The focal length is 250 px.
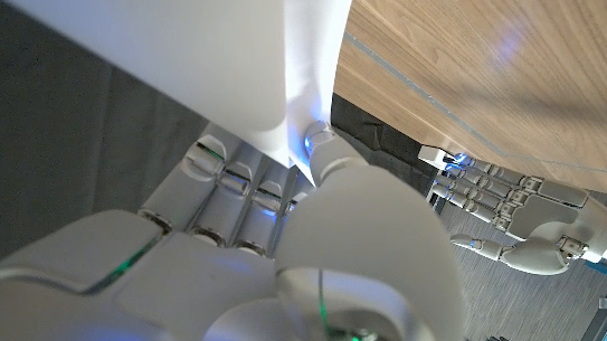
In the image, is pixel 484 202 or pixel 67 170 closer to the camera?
pixel 484 202

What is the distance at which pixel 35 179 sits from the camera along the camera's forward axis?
0.540 metres

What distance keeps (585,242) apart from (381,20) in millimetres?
382

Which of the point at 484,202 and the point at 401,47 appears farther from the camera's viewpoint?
the point at 484,202

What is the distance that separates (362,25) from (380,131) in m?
0.581

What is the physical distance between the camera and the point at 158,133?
61.6 cm

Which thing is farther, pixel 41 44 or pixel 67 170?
pixel 67 170

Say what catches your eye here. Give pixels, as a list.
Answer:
- paper (218, 48)

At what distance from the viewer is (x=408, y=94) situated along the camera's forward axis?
1.646 feet

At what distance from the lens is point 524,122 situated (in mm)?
437

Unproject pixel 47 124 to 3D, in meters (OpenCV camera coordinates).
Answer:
(-0.562, -0.092, 0.523)

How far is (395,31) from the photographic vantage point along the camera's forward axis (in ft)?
1.069

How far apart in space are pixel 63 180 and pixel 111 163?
0.108 meters

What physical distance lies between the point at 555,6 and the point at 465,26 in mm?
68

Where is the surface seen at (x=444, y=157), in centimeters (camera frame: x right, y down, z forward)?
(47.1, -3.8, 86.3)

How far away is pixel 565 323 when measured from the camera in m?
1.941

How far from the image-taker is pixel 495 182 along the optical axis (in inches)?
16.29

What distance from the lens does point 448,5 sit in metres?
0.256
